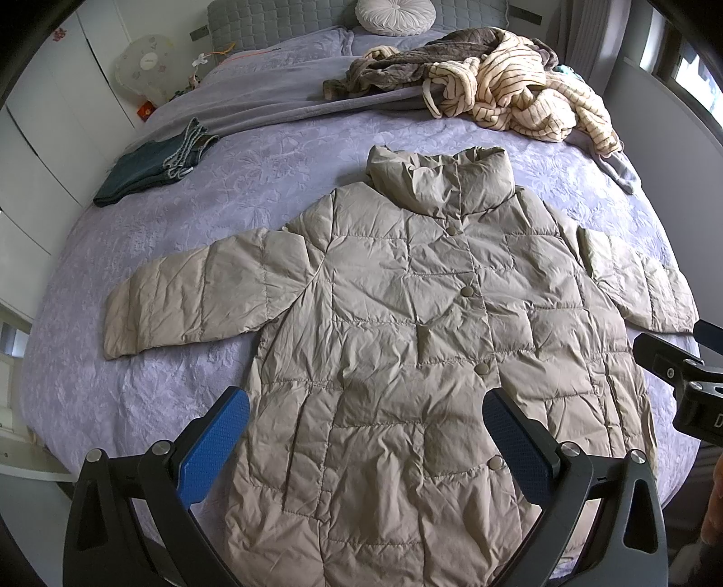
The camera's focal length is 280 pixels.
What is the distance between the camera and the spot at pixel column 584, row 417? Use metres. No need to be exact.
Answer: Around 0.23 m
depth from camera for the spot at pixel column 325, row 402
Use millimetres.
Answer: Around 287 mm
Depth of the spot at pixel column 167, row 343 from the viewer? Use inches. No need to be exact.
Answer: Around 13 in
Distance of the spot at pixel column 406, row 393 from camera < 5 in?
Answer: No
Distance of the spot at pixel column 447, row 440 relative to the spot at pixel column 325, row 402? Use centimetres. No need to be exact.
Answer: Around 13 cm
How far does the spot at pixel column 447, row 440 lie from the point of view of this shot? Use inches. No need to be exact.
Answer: Around 10 in
